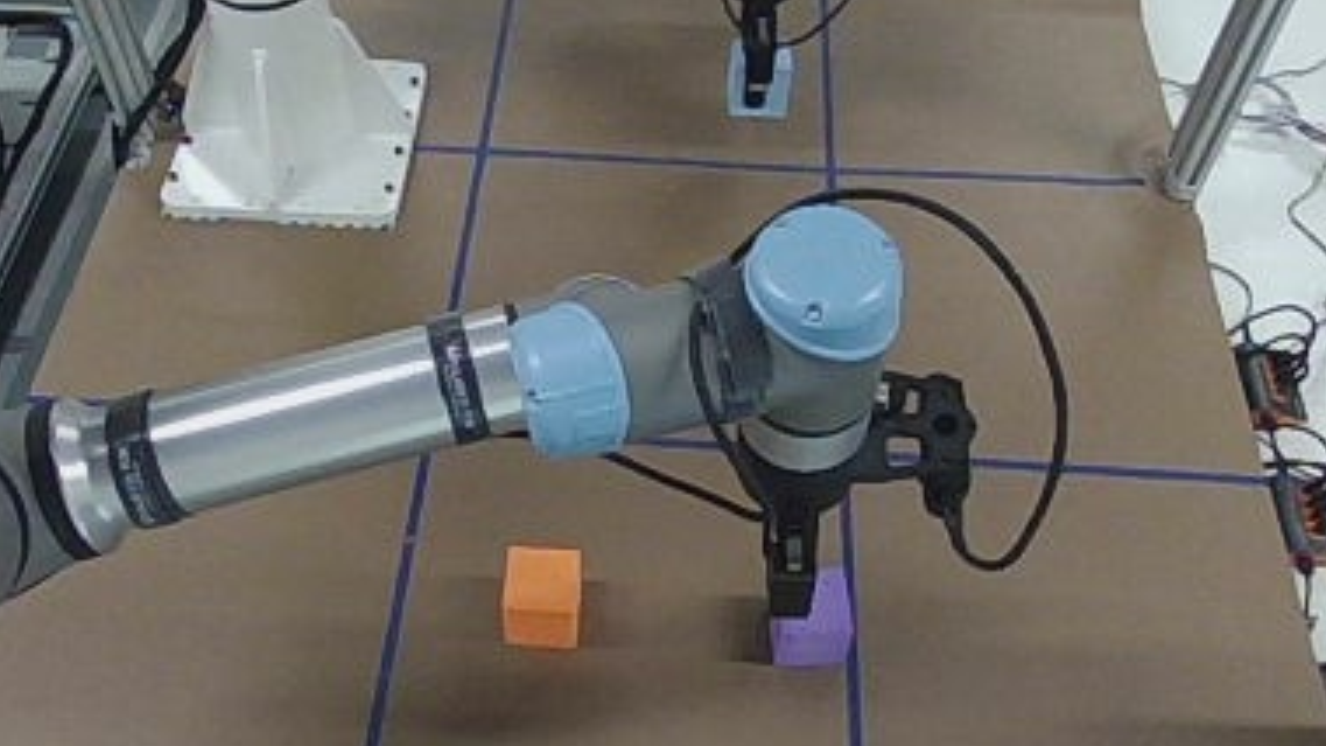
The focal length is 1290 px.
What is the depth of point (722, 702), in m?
1.086
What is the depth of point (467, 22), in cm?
161.3
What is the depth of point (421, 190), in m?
1.437
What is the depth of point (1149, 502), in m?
1.201
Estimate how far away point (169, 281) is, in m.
1.358
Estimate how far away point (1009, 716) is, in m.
1.080
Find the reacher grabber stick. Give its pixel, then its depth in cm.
(1271, 103), 168.0 cm
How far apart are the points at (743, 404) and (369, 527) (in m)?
0.617
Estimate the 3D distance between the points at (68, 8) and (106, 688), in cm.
70.9
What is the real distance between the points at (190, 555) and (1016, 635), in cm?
73.4
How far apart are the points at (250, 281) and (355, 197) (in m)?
0.150
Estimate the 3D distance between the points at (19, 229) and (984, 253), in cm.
188.0
